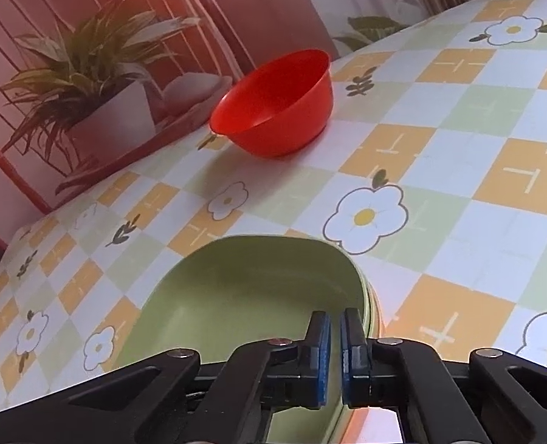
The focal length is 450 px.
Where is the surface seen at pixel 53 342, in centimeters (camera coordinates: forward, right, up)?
(38.6, -21.1, -11.3)

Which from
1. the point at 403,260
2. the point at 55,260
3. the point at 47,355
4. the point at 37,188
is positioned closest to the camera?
the point at 403,260

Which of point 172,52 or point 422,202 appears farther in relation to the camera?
point 172,52

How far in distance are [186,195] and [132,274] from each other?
0.093 m

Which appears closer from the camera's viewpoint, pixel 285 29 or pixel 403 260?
pixel 403 260

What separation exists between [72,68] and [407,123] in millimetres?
471

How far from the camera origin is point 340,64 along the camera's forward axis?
1.523 feet

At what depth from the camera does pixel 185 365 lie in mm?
91

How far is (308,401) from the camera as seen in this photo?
0.094 meters

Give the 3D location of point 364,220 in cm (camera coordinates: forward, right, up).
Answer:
(28.3, 5.7, 0.1)

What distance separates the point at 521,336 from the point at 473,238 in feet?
0.219

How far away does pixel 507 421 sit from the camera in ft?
0.215

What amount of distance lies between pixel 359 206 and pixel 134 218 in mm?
259

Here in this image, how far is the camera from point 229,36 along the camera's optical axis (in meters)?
0.576

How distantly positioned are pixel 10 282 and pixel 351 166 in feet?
1.615

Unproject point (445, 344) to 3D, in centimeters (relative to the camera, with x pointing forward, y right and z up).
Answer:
(19.8, 7.9, -5.9)

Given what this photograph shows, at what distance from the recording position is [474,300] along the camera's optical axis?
20.4cm

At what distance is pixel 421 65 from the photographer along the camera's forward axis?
0.371 meters

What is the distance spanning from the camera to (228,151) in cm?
44.5

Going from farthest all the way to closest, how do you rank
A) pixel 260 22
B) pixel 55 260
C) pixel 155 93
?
pixel 155 93 → pixel 260 22 → pixel 55 260

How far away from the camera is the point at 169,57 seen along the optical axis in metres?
0.584

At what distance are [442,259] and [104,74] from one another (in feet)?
1.734

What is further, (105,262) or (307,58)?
(105,262)
